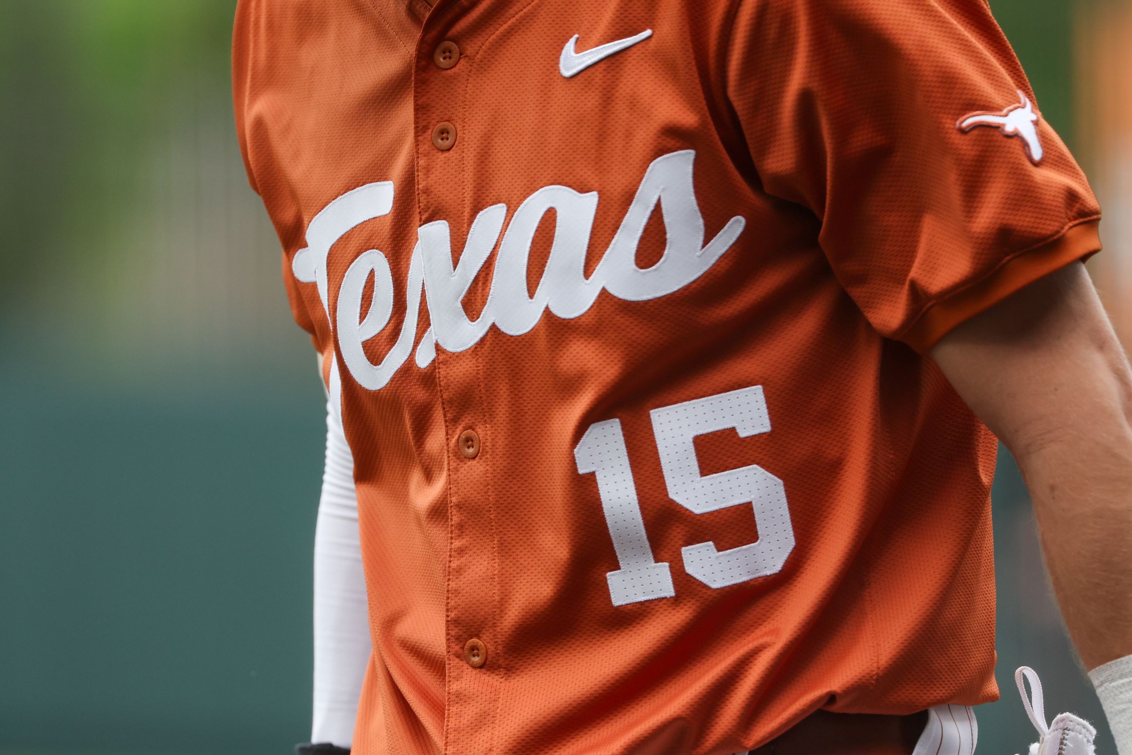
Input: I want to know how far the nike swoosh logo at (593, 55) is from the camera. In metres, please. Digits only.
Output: 0.898
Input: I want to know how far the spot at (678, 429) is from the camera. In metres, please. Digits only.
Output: 0.905
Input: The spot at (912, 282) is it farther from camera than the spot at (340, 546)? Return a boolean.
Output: False
